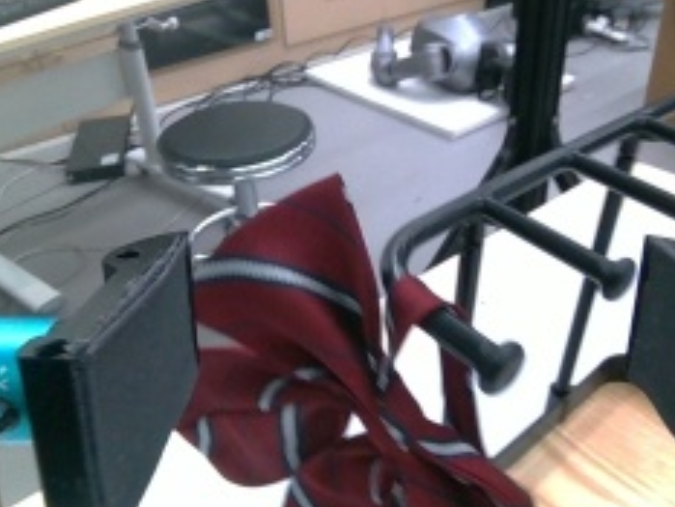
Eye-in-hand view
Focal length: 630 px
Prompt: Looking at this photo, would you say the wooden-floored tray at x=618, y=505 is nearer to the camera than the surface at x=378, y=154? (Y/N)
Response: Y.

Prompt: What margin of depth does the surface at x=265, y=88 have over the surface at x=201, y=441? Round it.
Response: Depth difference is 2.46 metres.

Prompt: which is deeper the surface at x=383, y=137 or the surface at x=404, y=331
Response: The surface at x=383, y=137 is deeper.

